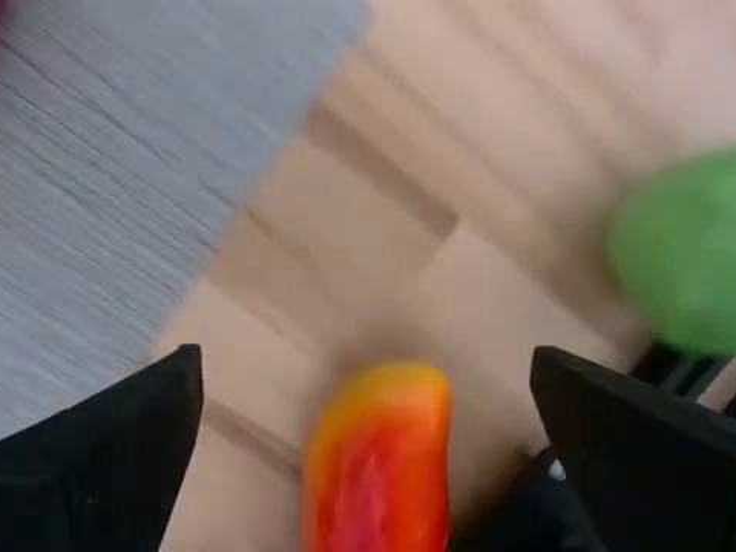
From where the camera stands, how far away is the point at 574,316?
0.799 ft

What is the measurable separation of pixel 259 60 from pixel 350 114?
4.4 centimetres

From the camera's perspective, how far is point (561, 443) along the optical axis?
0.099 meters

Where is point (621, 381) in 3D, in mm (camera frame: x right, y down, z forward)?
(44, 18, 89)

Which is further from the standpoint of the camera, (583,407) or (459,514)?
(459,514)

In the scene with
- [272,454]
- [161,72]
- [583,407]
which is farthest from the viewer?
[272,454]

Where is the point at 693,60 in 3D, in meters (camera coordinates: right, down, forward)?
(0.145, -0.096, 0.233)

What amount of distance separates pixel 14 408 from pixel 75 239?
0.270 ft

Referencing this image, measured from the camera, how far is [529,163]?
228 millimetres

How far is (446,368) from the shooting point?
0.780 feet

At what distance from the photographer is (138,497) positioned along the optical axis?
73 mm

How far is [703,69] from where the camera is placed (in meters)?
0.234

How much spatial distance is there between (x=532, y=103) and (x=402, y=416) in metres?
0.146

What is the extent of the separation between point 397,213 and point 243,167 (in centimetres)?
7.0

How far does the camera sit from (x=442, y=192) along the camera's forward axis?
0.735 feet

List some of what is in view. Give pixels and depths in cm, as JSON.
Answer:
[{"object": "green apple", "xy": [722, 250], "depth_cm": 19.0}, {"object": "red-and-yellow pepper", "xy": [376, 457], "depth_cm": 18.5}]

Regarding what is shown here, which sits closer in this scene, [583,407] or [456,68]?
[583,407]

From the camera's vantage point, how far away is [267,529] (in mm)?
235
